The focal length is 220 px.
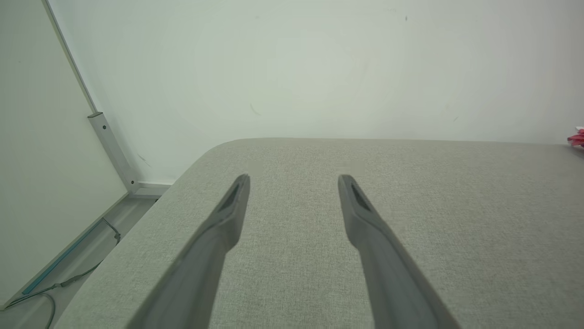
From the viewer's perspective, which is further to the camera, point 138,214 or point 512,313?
point 138,214

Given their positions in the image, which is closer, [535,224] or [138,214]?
[535,224]

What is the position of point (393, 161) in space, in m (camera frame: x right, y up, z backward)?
(0.170, -0.005, -0.375)

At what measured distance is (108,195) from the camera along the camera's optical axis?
0.716 metres

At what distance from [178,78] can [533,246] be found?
2.551 ft

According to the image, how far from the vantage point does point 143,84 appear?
65.2 centimetres

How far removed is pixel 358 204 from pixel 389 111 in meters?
0.591

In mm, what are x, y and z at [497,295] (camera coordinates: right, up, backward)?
(184, -124, -190)

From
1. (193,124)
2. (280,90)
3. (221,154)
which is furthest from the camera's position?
(193,124)

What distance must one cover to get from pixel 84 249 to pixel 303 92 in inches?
31.95

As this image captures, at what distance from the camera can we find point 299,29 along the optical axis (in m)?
0.533

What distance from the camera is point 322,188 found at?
1.062 feet

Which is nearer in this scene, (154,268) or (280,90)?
(154,268)

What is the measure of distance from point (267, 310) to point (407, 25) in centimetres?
61.0

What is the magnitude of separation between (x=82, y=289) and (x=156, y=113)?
0.574 metres

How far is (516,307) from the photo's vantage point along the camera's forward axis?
18.1 centimetres

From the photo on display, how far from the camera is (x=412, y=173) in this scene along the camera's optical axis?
1.120 feet

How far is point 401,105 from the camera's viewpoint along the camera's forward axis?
0.592 meters

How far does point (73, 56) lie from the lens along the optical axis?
1.971 feet

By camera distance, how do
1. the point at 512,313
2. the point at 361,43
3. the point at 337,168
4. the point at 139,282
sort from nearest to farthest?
the point at 512,313 → the point at 139,282 → the point at 337,168 → the point at 361,43

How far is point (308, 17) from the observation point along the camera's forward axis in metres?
0.519

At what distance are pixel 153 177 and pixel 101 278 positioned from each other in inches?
26.51

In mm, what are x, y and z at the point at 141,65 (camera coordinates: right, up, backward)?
(-431, 266, -624)
